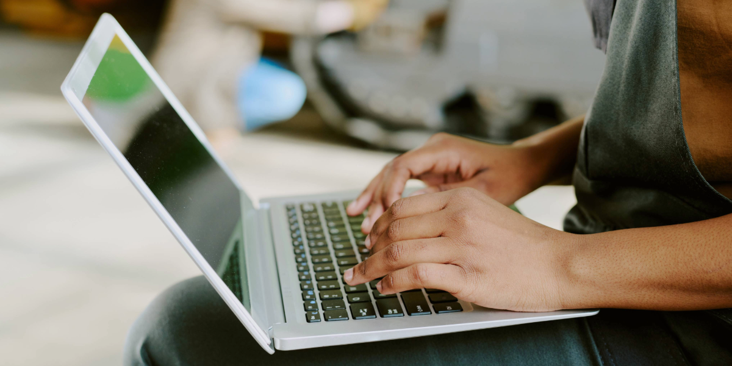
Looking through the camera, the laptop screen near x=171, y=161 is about 21.2 in away.
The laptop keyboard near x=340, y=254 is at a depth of 23.4 in.
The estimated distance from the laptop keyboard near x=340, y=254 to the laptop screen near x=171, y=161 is 5.7 in.
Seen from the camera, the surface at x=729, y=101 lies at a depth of 19.4 in.
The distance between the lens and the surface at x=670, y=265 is 18.6 in.
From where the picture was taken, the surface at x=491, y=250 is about 18.9 in away.
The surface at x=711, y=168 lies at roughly 19.8 in from the camera.
